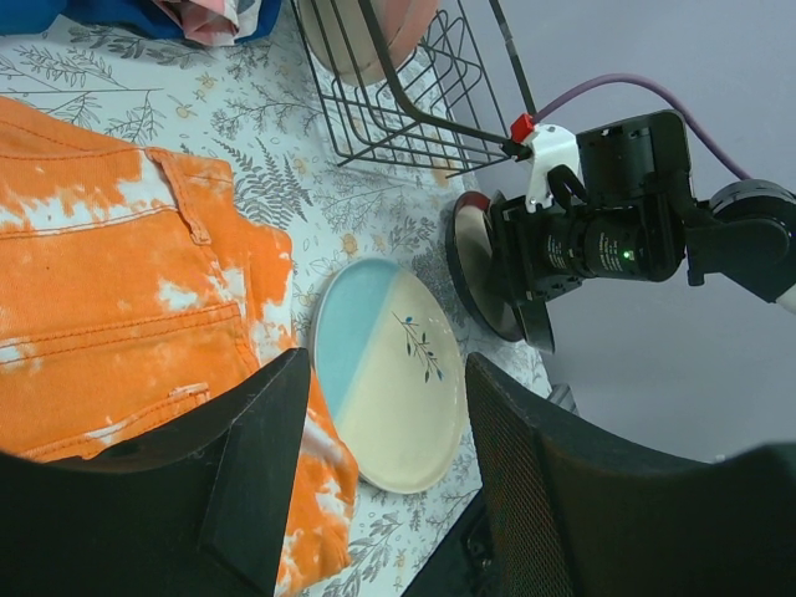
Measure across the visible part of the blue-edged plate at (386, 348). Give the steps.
Physical size ≈ 20.7 cm
Opposite edges: (352, 264), (433, 484)
Size in pixels = √((433 - 352)² + (484 - 264)²) = 234 px
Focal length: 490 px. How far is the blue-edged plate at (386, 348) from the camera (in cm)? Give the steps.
Depth = focal length · physical size / size in pixels = 490 · 20.7 / 234 = 43.3 cm
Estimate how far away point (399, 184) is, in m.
0.543
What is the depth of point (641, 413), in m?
0.718
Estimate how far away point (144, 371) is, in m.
0.241
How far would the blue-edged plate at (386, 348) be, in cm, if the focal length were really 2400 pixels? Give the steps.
Depth = focal length · physical size / size in pixels = 2400 · 20.7 / 234 = 212.3 cm
